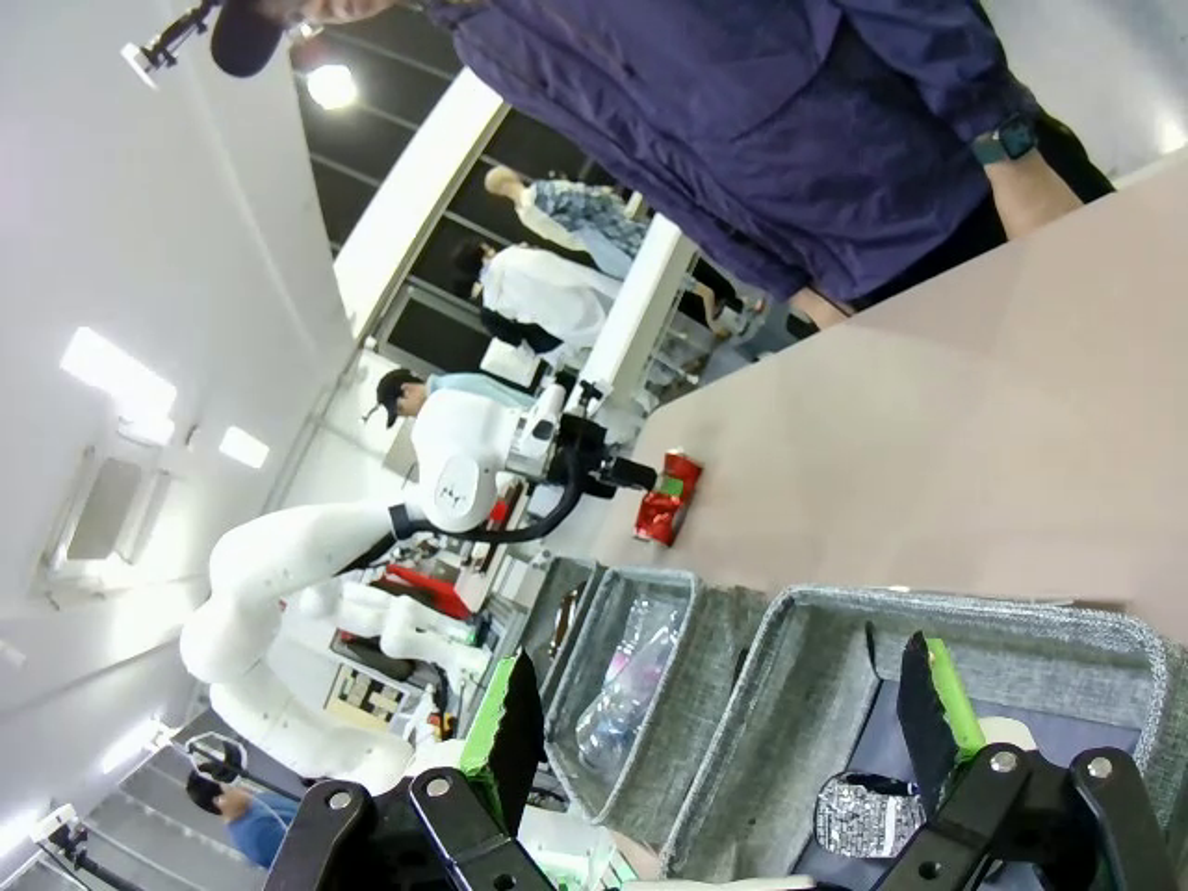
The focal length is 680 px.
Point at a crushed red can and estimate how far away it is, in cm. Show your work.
Location: (661, 505)
Edges: (651, 538), (684, 454)
Span in pixels = sqrt((684 - 651)^2 + (538 - 454)^2) = 90 px
Real span ≈ 11.7 cm
Distance = focal length * real span / span in pixels = 680 * 11.7 / 90 = 88.4 cm
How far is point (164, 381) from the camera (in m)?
2.757
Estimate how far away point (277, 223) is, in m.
3.246
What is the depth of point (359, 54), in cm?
552.5
